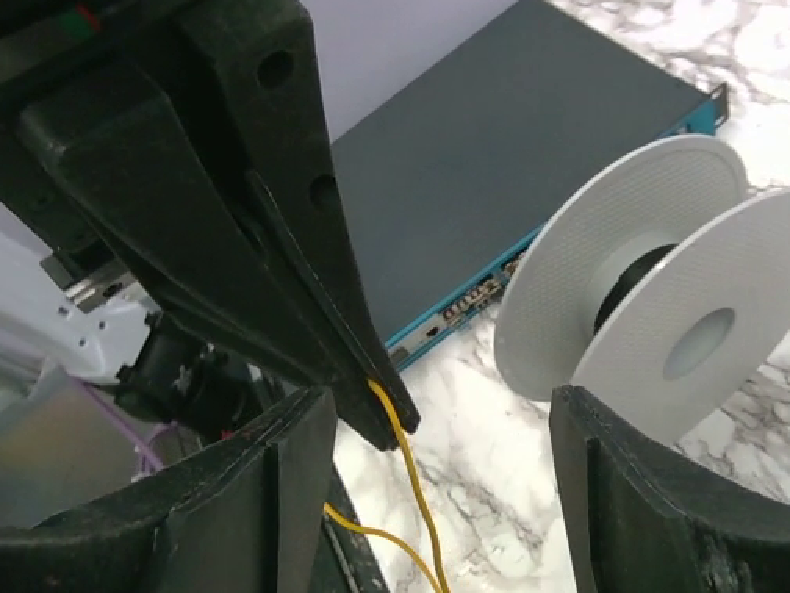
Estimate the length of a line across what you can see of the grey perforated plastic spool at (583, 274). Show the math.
Real span ≈ 17.9 cm
Endpoints: (497, 366), (714, 138)
Apparent span = √((714 − 497)² + (366 − 138)²) = 315 px
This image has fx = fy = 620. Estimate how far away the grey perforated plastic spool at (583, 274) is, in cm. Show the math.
Distance from the camera = focal length × real span ÷ apparent span = 620 × 17.9 ÷ 315 = 35.2 cm
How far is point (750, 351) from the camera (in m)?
0.396
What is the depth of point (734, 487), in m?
0.084
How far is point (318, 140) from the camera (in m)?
0.132
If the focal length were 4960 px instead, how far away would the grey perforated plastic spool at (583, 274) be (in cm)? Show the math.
Distance from the camera = focal length × real span ÷ apparent span = 4960 × 17.9 ÷ 315 = 281.9 cm
